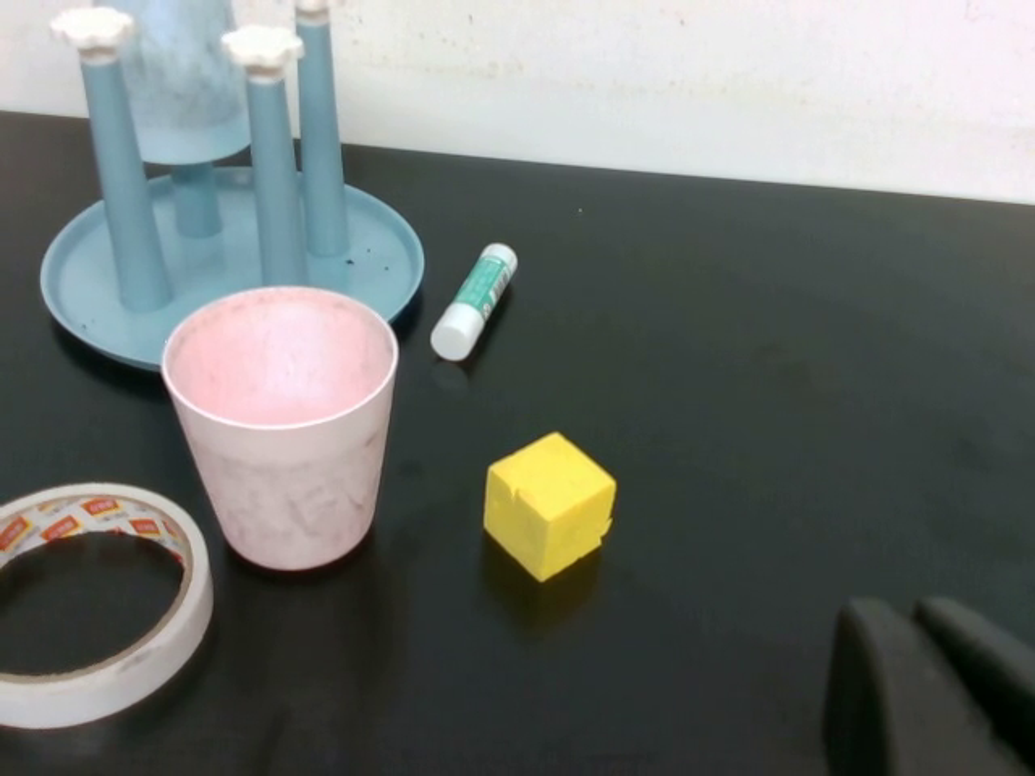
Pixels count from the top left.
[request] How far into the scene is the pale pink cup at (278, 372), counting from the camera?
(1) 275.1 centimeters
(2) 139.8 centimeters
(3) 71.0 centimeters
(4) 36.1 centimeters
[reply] (4)
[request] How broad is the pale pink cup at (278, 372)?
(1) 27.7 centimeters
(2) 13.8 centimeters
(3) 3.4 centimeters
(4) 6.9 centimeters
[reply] (4)
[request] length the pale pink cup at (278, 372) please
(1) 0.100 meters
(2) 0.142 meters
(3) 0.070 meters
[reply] (1)
